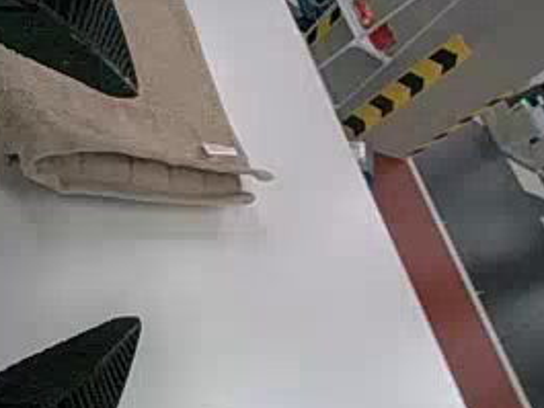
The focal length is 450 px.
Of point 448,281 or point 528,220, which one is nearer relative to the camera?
point 448,281

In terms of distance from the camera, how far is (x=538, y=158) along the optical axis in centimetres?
730.3

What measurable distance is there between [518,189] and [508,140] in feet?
3.234

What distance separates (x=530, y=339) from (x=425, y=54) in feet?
7.973

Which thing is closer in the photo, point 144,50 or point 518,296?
point 144,50

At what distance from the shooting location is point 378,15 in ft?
7.656

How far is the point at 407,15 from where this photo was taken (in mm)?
2184

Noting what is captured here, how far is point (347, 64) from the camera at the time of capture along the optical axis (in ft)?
7.984

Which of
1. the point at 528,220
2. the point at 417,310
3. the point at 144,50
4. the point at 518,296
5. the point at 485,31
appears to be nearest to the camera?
the point at 144,50

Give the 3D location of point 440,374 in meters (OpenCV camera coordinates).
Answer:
(0.168, 0.170, 0.427)

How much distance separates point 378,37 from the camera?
2086 millimetres

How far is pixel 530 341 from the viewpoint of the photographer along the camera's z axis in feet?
10.545

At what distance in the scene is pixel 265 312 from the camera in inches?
12.62

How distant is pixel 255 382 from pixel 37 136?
18.7 centimetres

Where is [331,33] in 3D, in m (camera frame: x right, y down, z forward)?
(0.347, -0.978, 2.534)

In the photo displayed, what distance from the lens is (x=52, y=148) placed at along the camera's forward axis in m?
0.207

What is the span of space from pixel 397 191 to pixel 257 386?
267.0cm

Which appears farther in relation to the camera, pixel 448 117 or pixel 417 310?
pixel 448 117

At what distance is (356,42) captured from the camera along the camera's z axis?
1.975 metres

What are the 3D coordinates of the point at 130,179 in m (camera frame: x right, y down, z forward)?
(-0.078, -0.014, 0.256)

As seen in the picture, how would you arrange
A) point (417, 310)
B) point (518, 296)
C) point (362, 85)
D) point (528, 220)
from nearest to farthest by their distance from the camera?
point (417, 310), point (362, 85), point (518, 296), point (528, 220)

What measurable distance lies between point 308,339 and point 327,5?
260.4 centimetres

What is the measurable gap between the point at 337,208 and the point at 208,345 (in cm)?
22.2
